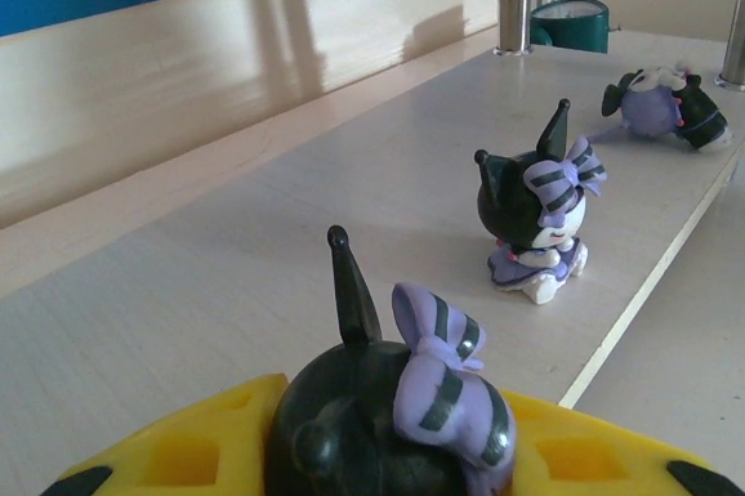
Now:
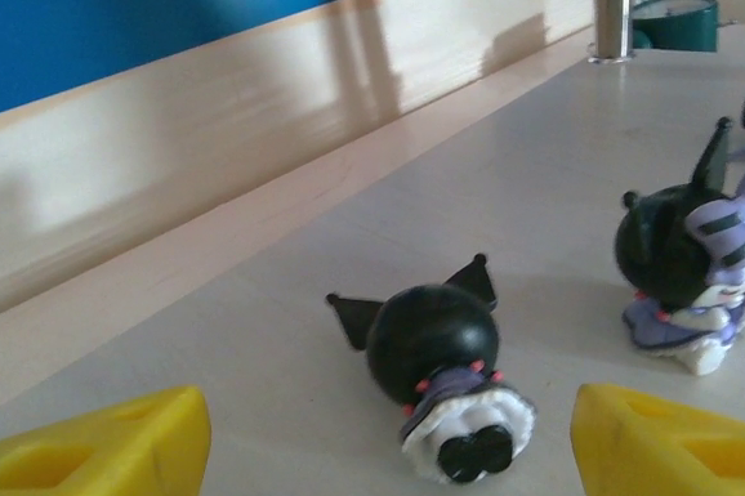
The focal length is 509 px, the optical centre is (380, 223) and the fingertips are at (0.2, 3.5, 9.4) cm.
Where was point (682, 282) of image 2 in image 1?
[523, 226]
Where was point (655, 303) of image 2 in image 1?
[509, 247]
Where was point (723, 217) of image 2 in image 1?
[550, 172]
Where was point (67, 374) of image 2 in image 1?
out of view
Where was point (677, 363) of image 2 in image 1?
[523, 296]
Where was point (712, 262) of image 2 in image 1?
[542, 208]
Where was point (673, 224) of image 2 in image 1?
[518, 180]
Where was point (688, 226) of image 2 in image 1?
[525, 180]
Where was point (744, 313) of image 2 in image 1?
[574, 256]
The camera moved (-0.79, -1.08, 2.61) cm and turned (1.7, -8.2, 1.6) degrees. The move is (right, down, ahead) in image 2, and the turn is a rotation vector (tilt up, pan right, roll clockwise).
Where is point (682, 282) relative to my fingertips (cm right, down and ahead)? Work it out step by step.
Match in image 1: (523, 226)
Lens distortion: small
Without the rotation = (523, 226) rotated by (-1.7, 8.2, -1.6) degrees = (606, 236)
Disparity in x = 606 − 682 = -76 px
Pixels from centre = 606 − 380 = 226 px
Depth = (focal length × move right − pixels from centre × move ahead) ÷ disparity = (509 × (-0.79) − 226 × 2.61) ÷ (-76) = (-402.11 − 589.86) ÷ (-76) = -991.97 ÷ (-76) = 13.1 cm
Right of the camera = (x − centre x) × depth ÷ focal length = (682 − 380) × 13.1 ÷ 509 = 7.8 cm
Down from the camera = (y − centre y) × depth ÷ focal length = (282 − 223) × 13.1 ÷ 509 = 1.5 cm
Offset = (right, down, depth) − fingertips = (7.8, 1.5, 13.1) − (0.2, 3.5, 9.4) = (7.6, -2.0, 3.7) cm
Between the fingers? no
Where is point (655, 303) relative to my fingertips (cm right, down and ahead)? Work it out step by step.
Match in image 1: (509, 247)
Lens distortion: small
Without the rotation = (509, 247) rotated by (-1.7, 8.2, -1.6) degrees = (591, 259)
Disparity in x = 591 − 655 = -64 px
Pixels from centre = 591 − 380 = 211 px
Depth = (focal length × move right − pixels from centre × move ahead) ÷ disparity = (509 × (-0.79) − 211 × 2.61) ÷ (-64) = (-402.11 − 550.71) ÷ (-64) = -952.82 ÷ (-64) = 14.9 cm
Right of the camera = (x − centre x) × depth ÷ focal length = (655 − 380) × 14.9 ÷ 509 = 8.1 cm
Down from the camera = (y − centre y) × depth ÷ focal length = (303 − 223) × 14.9 ÷ 509 = 2.3 cm
Offset = (right, down, depth) − fingertips = (8.1, 2.3, 14.9) − (0.2, 3.5, 9.4) = (7.9, -1.2, 5.5) cm
Between the fingers? no
